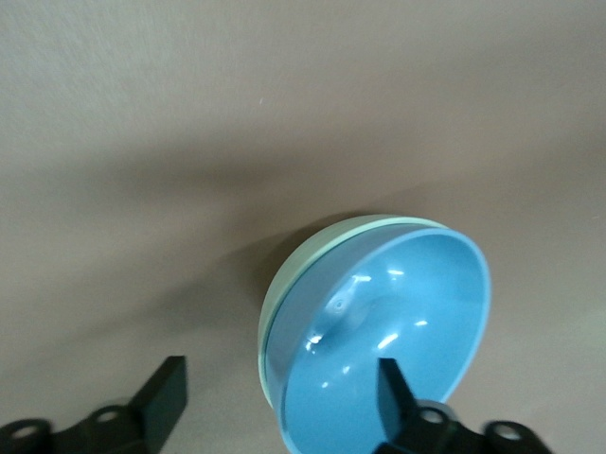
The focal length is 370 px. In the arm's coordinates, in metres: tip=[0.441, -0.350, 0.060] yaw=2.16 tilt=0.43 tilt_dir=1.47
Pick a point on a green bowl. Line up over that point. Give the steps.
Green bowl: pixel (281, 282)
Going straight down, the gripper lands at: (282, 369)
Gap right in the image ≈ 0.013 m
Gap up in the image ≈ 0.021 m
Image right, in the arm's axes = (cos(yaw), sin(yaw)) = (cos(2.16), sin(2.16)) = (-0.556, 0.831)
Image up, in the arm's axes = (-sin(yaw), cos(yaw)) = (-0.831, -0.556)
Move = gap right * image right + gap up * image up = 0.013 * (-0.556, 0.831) + 0.021 * (-0.831, -0.556) = (-0.025, -0.001) m
Target = tip + move = (0.441, -0.350) + (-0.025, -0.001) = (0.416, -0.351) m
Distance to move = sqrt((-0.025)^2 + (-0.001)^2) = 0.025 m
Lined up before the move (within 0.02 m)? 0.025 >= 0.02, so no
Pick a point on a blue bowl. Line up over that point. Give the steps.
Blue bowl: pixel (398, 330)
Going straight down, the gripper lands at: (282, 369)
Gap right in the image ≈ 0.088 m
Gap up in the image ≈ -0.028 m, after correcting for the viewing angle (in raw pixels, the point is above the landing spot)
Image right, in the arm's axes = (cos(yaw), sin(yaw)) = (cos(2.16), sin(2.16)) = (-0.556, 0.831)
Image up, in the arm's axes = (-sin(yaw), cos(yaw)) = (-0.831, -0.556)
Move = gap right * image right + gap up * image up = 0.088 * (-0.556, 0.831) + (-0.028) * (-0.831, -0.556) = (-0.026, 0.089) m
Target = tip + move = (0.441, -0.350) + (-0.026, 0.089) = (0.415, -0.261) m
Distance to move = sqrt((-0.026)^2 + 0.089^2) = 0.093 m
Lined up before the move (within 0.02 m)? 0.093 >= 0.02, so no
